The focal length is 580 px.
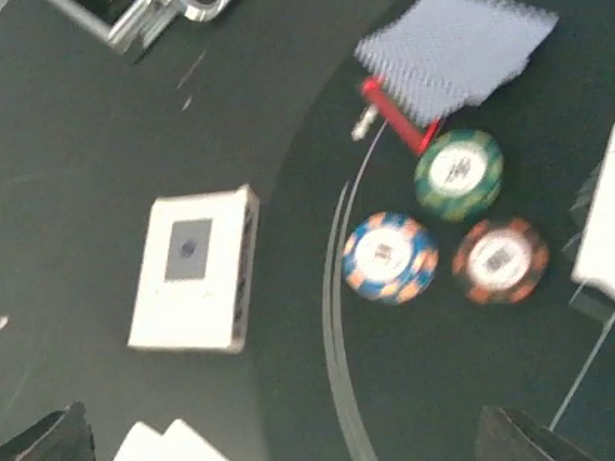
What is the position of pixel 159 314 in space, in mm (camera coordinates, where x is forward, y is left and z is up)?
(326, 85, -48)

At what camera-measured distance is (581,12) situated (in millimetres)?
322

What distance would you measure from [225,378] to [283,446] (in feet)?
0.164

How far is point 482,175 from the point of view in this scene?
0.949 ft

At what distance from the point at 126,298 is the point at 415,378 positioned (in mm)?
187

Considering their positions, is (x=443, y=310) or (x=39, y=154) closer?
(x=443, y=310)

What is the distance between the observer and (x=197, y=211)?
0.343 meters

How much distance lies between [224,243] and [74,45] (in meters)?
0.266

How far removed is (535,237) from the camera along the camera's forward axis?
27.8 cm

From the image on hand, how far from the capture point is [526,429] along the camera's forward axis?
0.081 metres

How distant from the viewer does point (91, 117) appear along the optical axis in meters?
0.436

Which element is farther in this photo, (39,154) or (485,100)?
(39,154)

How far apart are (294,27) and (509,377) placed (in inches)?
10.23

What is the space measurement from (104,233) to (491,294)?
0.252m

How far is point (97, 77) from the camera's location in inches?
17.70

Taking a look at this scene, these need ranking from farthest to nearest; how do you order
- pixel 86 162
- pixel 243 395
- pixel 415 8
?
pixel 86 162, pixel 415 8, pixel 243 395

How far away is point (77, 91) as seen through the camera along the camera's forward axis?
45.3cm

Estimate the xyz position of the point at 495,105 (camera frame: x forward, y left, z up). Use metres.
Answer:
(0.320, -0.101, 0.067)

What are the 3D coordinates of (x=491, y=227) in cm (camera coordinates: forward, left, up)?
(28.6, -8.8, 0.1)

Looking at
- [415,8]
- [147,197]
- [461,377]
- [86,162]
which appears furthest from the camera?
[86,162]

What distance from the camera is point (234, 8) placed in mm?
422

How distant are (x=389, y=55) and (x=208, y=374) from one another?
8.34 inches

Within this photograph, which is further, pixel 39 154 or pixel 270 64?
pixel 39 154
